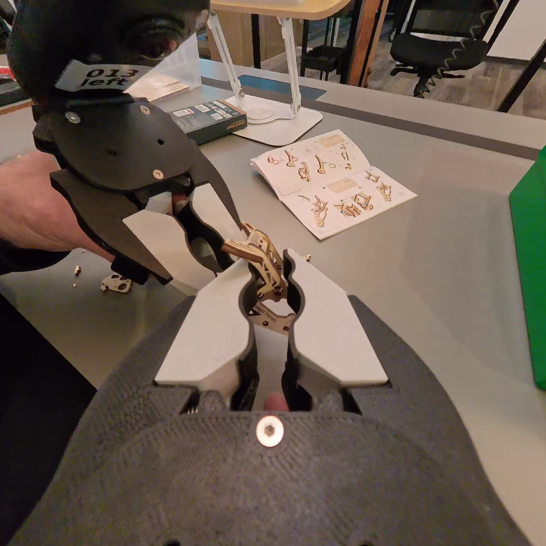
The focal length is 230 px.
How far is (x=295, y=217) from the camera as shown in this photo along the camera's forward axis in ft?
0.943

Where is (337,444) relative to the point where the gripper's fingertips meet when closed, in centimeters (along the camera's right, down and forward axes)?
(1.3, 5.0, -10.5)

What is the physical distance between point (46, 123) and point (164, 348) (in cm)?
12.6

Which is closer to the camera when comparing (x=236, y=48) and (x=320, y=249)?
(x=320, y=249)

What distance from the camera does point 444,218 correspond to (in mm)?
283

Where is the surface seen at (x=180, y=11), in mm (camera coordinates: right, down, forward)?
(-32, -90, 79)

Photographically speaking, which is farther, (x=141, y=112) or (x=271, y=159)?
(x=271, y=159)

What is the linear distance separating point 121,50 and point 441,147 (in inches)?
18.49

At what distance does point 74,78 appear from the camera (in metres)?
0.101

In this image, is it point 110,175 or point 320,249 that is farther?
point 320,249

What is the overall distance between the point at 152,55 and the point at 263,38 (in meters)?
4.076

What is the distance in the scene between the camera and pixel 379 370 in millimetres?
66

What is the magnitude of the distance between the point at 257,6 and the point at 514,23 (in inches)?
174.68

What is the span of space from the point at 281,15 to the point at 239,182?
0.212 metres

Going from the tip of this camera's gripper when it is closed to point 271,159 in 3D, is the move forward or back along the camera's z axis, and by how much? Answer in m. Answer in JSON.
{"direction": "forward", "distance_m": 0.178}

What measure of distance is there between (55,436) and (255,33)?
2.146 meters

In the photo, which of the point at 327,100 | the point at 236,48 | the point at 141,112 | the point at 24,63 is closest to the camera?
the point at 24,63

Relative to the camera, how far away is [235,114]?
1.327 feet

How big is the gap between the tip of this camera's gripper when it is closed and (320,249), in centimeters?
11.7

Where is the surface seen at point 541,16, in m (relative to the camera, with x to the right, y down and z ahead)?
(2.949, -2.814, 2.518)

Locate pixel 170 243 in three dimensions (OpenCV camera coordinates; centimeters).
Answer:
(-6.0, -1.7, 13.4)

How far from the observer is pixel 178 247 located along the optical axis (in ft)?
0.449

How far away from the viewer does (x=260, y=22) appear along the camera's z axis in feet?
9.325

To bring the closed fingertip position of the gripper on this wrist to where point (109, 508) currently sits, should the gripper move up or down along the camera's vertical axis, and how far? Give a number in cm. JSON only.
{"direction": "down", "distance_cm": 5.5}

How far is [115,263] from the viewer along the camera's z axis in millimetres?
148

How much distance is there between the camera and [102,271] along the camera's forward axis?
0.789 ft

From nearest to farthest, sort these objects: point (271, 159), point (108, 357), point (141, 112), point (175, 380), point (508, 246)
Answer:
point (175, 380) → point (141, 112) → point (108, 357) → point (508, 246) → point (271, 159)
